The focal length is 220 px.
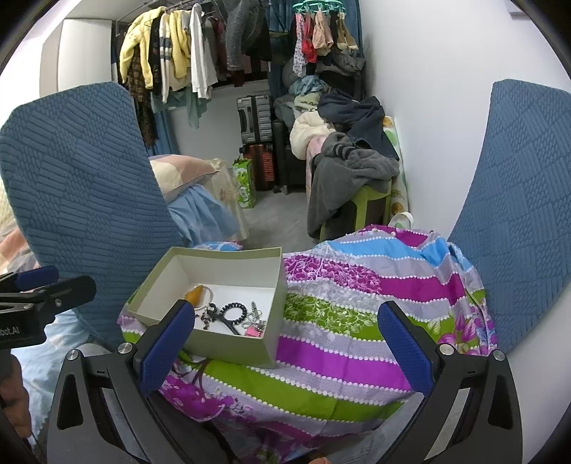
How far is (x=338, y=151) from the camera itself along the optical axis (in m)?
0.840

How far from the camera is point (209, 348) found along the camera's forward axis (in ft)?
0.950

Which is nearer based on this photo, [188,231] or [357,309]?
[357,309]

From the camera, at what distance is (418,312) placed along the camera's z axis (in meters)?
0.363

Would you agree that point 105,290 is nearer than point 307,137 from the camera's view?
Yes

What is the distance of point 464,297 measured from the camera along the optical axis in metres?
0.319

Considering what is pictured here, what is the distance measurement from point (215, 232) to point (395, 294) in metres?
0.598

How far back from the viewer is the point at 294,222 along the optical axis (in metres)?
1.466

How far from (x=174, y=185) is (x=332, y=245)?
462 mm

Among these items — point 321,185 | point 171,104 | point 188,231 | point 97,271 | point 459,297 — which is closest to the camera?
point 97,271

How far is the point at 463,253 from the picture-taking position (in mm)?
405

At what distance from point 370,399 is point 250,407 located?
0.180 meters

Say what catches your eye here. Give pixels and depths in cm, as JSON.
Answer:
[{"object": "cloth", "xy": [357, 296], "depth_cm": 41.5}, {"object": "green stool", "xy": [364, 201], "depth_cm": 82.0}, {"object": "box", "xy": [235, 348], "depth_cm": 27.0}]

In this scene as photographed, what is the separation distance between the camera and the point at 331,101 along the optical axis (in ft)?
3.399

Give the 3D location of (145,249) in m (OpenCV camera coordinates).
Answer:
(-0.310, 0.026, 0.419)

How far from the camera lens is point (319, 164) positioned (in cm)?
96.4

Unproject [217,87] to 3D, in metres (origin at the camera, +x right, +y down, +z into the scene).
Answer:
(-0.687, -1.549, 1.791)

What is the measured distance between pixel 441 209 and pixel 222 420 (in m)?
0.826
